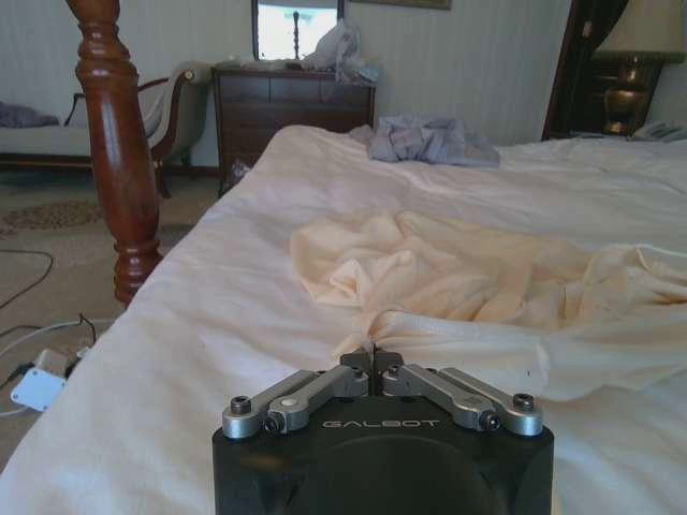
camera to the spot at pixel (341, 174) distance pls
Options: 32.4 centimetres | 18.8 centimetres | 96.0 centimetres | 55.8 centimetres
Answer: 96.0 centimetres
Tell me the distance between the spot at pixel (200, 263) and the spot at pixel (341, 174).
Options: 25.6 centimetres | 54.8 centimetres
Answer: 54.8 centimetres
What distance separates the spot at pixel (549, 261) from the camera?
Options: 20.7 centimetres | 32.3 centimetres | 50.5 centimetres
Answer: 50.5 centimetres
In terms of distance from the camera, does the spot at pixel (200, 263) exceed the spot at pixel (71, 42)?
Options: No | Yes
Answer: No
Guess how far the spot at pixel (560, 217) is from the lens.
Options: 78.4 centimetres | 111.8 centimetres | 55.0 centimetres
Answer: 78.4 centimetres
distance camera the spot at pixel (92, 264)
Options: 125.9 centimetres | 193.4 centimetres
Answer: 193.4 centimetres
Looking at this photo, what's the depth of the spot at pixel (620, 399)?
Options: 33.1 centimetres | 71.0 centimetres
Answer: 33.1 centimetres
